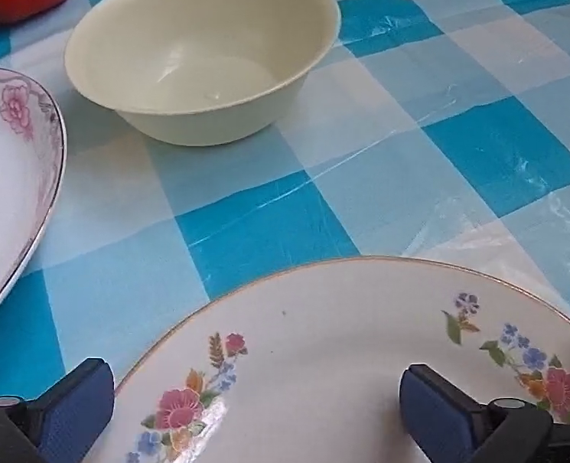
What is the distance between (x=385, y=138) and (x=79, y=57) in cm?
13.8

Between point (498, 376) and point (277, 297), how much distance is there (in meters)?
0.07

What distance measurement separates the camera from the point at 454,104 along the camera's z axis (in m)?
0.26

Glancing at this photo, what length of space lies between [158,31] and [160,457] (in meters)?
0.20

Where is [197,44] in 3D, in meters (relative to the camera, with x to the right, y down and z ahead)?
(-0.043, -0.094, 0.273)

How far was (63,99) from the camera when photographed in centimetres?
27.9

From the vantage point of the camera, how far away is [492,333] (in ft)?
0.56

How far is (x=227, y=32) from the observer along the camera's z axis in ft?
0.89

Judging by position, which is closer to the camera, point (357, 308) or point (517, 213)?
point (357, 308)

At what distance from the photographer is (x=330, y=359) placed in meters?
0.17

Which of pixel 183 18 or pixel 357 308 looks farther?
pixel 183 18

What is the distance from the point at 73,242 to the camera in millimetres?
221

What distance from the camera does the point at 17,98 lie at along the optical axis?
23.8 centimetres

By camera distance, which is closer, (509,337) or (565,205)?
(509,337)

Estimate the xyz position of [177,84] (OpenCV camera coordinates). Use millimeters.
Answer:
(-51, -71, 267)

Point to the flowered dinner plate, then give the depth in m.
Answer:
[324, 383], 0.171 m

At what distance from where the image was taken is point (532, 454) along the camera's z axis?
0.266ft

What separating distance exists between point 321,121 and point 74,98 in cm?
12.9
